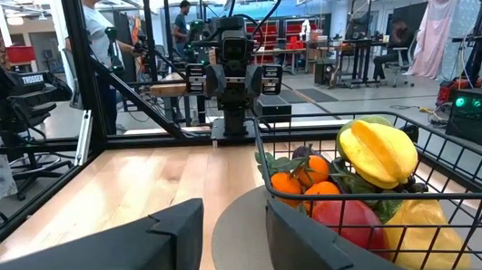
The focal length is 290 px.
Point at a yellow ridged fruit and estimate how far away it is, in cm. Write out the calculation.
Position in the image: (377, 145)
Edges: (355, 122), (405, 180)
Span in pixels = sqrt((405 - 355)^2 + (180 - 122)^2) = 77 px
Physical span: about 9.8 cm
Depth = focal length * physical span / span in pixels = 290 * 9.8 / 77 = 36.9 cm
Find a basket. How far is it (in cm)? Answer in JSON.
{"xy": [457, 170], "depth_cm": 49.1}
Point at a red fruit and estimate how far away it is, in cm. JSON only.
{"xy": [359, 214], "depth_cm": 28.8}
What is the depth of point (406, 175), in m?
0.339
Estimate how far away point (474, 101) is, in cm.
253.3
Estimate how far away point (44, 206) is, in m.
0.495
